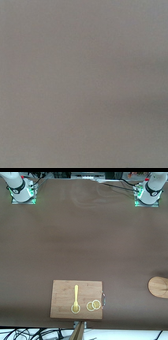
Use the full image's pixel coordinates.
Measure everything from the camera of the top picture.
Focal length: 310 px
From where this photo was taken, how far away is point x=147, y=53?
58.7 cm
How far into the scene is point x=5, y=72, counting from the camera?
57.2 cm
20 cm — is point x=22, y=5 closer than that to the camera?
no
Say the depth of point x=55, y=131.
61.7 cm
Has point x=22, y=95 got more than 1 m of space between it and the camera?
no
